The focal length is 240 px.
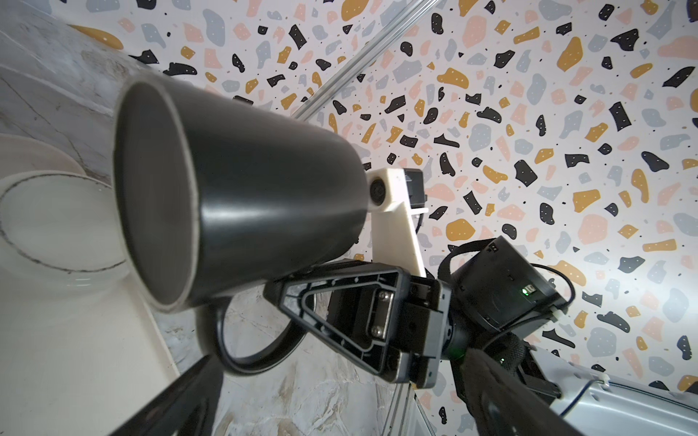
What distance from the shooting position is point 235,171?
7.2 cm

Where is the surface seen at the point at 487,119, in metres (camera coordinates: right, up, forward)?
(0.339, 0.238, 0.579)

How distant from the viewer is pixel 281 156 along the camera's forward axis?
0.283 feet

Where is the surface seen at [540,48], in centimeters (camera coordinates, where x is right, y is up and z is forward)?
(43.1, 37.0, 53.8)

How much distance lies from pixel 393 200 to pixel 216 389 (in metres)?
0.143

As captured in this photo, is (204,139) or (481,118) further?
(481,118)

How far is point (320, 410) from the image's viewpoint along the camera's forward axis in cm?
36.4

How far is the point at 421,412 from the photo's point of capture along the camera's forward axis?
1.998 ft

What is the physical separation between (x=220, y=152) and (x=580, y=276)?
740 mm

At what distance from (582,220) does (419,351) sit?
2.026 feet

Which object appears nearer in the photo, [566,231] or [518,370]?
[518,370]

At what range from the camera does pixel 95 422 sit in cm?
18.2

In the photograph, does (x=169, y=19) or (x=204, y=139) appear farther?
(x=169, y=19)

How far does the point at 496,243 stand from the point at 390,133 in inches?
20.11

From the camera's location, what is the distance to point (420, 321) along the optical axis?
0.503 feet

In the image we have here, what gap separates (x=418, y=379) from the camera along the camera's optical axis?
15.0 cm

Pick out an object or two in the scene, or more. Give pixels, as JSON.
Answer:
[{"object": "pale translucent dish", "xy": [48, 233]}]

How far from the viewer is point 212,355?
0.301 feet
